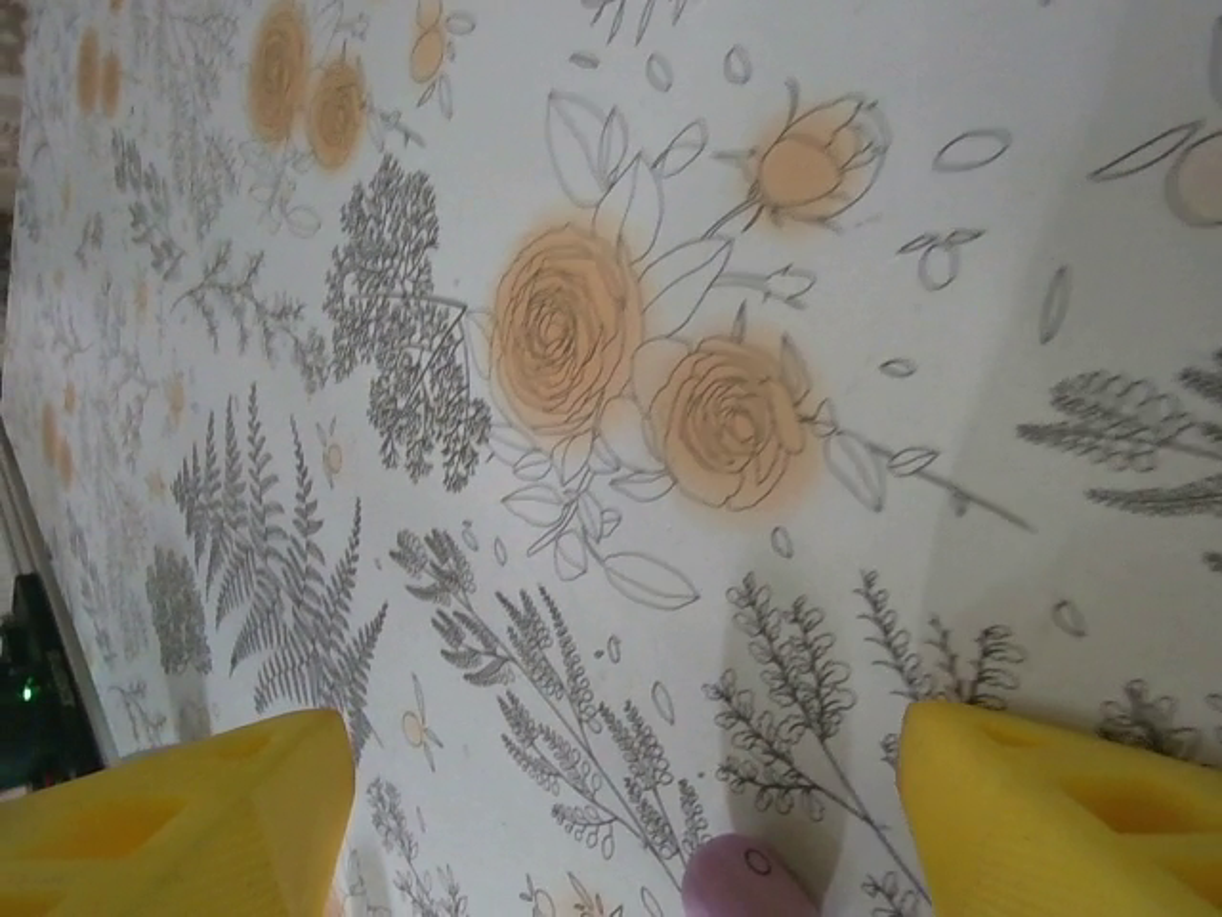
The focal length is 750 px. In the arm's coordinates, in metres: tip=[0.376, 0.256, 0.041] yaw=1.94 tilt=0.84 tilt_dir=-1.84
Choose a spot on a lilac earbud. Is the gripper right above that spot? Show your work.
Lilac earbud: pixel (745, 883)
Spot straight below the gripper: (749, 689)
Offset right in the picture ~ 0.004 m
Offset up in the picture ~ -0.025 m
Picture right, in the arm's axes = (cos(yaw), sin(yaw)) = (cos(1.94), sin(1.94)) = (-0.361, 0.933)
Picture up, in the arm's axes = (-sin(yaw), cos(yaw)) = (-0.933, -0.361)
Move = offset right * picture right + offset up * picture up = 0.004 * (-0.361, 0.933) + (-0.025) * (-0.933, -0.361) = (0.022, 0.013) m
Target = tip + move = (0.376, 0.256) + (0.022, 0.013) = (0.398, 0.269) m
Length of the move = sqrt(0.022**2 + 0.013**2) = 0.026 m
Lined up (within 0.02 m)? 0.026 >= 0.02, so no
